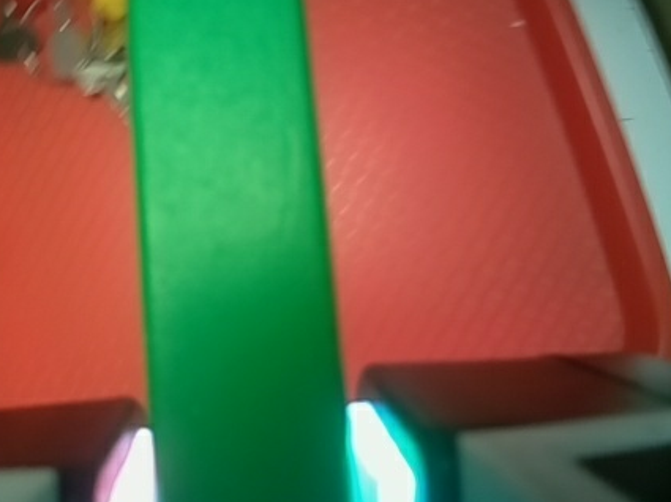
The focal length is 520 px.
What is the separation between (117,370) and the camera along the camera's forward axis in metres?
0.26

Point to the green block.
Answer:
(226,261)

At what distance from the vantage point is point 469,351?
259 millimetres

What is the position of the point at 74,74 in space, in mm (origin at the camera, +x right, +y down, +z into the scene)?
(-139, -96, 262)

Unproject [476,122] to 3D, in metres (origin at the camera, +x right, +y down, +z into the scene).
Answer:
(0.069, -0.063, 0.266)

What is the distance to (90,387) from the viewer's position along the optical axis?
25.6cm

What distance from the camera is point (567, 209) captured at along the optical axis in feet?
0.86

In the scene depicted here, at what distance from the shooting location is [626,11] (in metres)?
0.27

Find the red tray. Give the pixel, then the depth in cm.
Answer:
(485, 183), 26.4 cm

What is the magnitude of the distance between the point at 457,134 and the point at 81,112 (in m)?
0.20

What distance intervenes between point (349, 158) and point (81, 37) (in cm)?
15.9

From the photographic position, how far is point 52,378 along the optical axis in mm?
256

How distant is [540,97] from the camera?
0.875 feet

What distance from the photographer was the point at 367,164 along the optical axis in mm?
264

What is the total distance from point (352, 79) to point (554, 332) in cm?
15.7

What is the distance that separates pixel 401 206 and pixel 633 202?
0.340 feet
